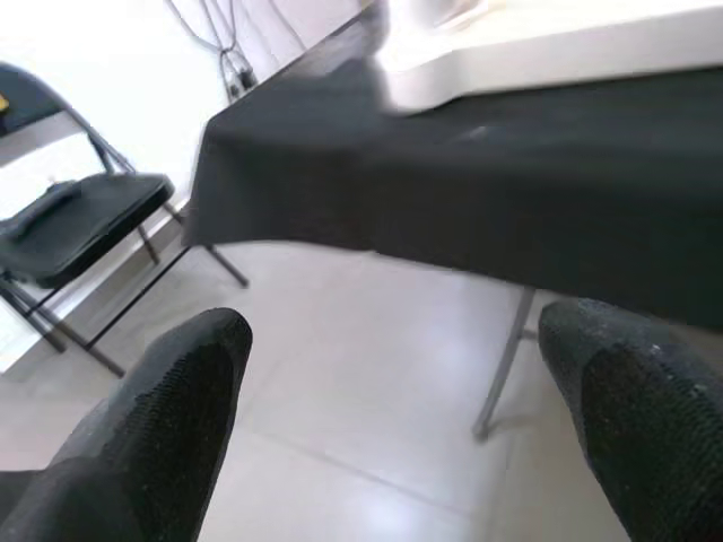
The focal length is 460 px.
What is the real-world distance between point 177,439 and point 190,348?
16 mm

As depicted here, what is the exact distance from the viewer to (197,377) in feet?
0.247

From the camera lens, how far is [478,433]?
861mm

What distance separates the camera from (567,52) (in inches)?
10.63

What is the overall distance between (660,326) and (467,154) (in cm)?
20.6

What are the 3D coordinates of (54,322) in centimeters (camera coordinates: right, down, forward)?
(-91.1, 14.9, 134.4)

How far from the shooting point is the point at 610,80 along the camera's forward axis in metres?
0.286

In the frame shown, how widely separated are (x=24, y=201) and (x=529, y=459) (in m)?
1.453

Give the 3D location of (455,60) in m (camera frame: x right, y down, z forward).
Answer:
(0.057, -0.130, 0.280)

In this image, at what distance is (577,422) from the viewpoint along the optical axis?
0.085 meters

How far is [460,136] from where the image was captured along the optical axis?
28.0 centimetres

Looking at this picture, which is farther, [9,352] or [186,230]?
[9,352]

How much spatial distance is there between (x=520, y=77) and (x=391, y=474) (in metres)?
0.750

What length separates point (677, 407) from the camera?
6.4cm

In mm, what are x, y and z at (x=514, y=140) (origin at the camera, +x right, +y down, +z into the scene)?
(87, -76, 263)

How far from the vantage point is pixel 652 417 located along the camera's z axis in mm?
67

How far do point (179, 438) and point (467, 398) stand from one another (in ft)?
2.951

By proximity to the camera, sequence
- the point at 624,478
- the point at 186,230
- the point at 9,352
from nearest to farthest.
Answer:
the point at 624,478 → the point at 186,230 → the point at 9,352

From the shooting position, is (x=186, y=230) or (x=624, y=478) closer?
(x=624, y=478)

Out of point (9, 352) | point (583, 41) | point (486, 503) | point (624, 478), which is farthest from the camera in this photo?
point (9, 352)

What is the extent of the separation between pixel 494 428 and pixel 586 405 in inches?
33.58

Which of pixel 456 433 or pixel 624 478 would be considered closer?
pixel 624 478

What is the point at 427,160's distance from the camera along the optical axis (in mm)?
276
